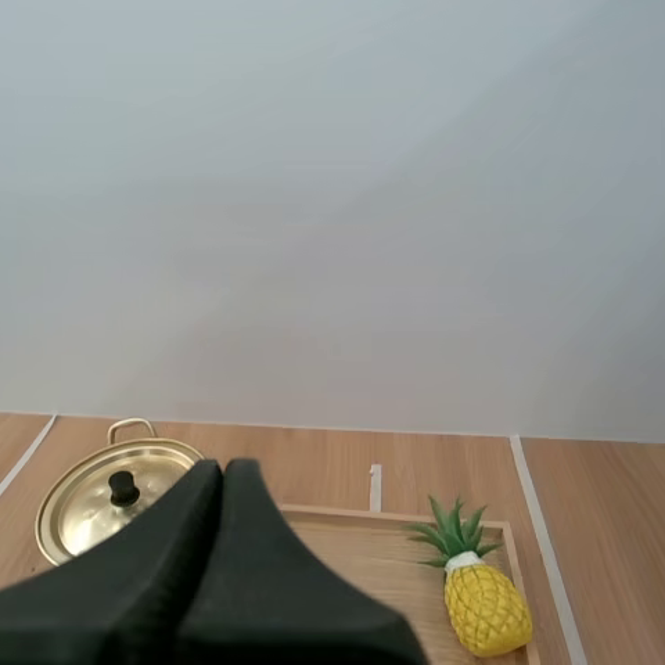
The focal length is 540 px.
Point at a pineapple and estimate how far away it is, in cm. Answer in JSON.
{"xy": [484, 603], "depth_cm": 40.8}
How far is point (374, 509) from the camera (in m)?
0.575
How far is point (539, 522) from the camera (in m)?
0.540
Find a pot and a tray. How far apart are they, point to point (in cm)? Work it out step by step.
Pot: pixel (118, 506), depth ≈ 50.3 cm
Tray: pixel (381, 549), depth ≈ 52.1 cm
Gap in the image plane ≈ 25.5 cm
Depth gap = 52.1 − 50.3 = 1.8 cm
Distance = √(gap in the image plane² + depth gap²) = √(25.5² + 1.8²) = 25.6 cm
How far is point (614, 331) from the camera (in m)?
0.555
